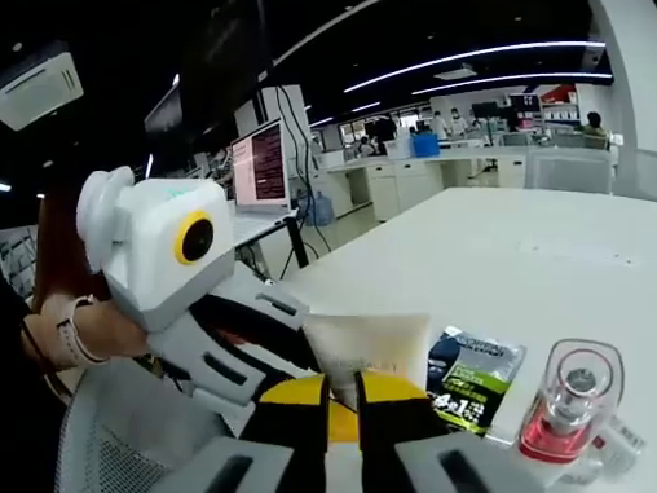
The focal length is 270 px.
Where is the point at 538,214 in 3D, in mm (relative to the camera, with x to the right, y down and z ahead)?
(593, -97, 602)

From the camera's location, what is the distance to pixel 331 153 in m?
3.827

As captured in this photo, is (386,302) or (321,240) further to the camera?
(321,240)

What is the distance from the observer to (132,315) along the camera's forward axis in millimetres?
115

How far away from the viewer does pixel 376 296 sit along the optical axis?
1.526 ft

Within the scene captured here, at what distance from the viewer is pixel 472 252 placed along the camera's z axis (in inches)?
20.31

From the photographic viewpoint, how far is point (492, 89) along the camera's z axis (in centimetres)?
399.9

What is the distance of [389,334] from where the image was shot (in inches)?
4.16

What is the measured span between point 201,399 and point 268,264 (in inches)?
82.32

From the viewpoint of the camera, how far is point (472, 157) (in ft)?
7.101

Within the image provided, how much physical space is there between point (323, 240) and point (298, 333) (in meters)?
3.041

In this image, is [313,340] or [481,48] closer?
[313,340]

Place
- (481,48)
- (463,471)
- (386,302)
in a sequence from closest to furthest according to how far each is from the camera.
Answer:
(463,471) < (386,302) < (481,48)

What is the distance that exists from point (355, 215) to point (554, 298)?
3.624 m

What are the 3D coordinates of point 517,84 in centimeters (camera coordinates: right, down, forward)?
(363.1, -323.0, 366.0)

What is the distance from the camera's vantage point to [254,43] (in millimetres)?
408

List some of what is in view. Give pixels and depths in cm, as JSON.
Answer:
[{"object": "cream tube", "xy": [369, 340], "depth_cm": 11.0}]

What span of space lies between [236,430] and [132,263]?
0.854 feet
